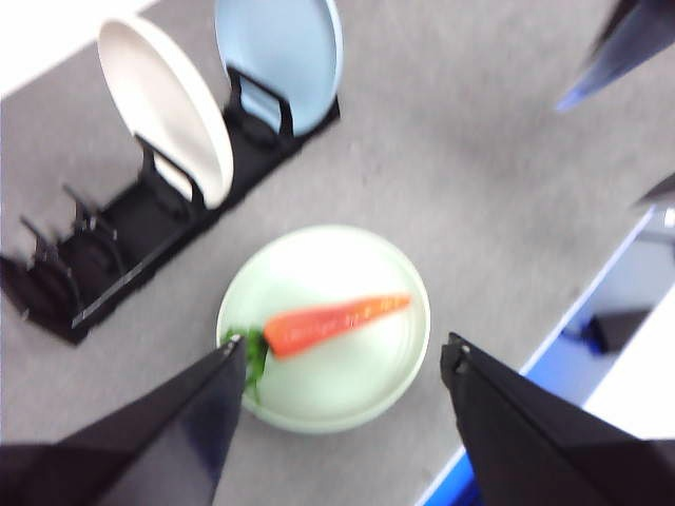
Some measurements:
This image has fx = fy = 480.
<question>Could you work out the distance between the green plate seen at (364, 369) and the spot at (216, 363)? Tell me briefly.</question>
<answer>About 34.9 centimetres.</answer>
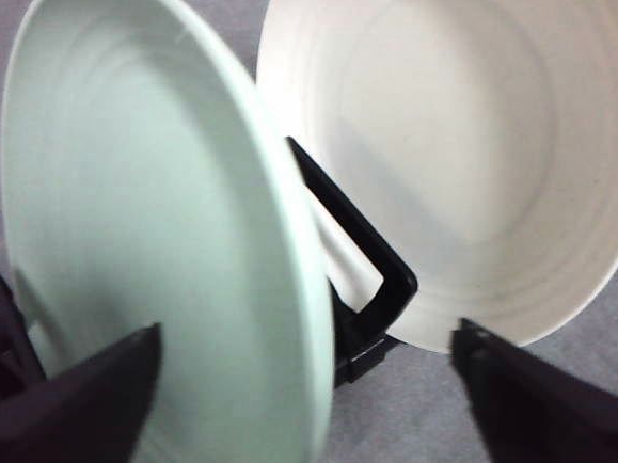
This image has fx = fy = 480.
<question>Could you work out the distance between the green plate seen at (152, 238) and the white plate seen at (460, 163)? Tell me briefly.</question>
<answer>About 13.6 centimetres.</answer>
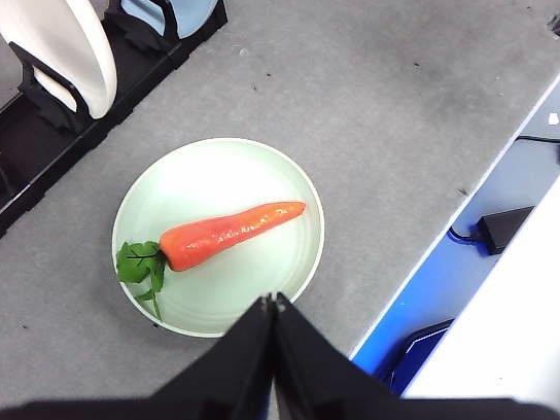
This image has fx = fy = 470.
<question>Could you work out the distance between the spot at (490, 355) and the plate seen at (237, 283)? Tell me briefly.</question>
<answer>About 22.5 centimetres.</answer>
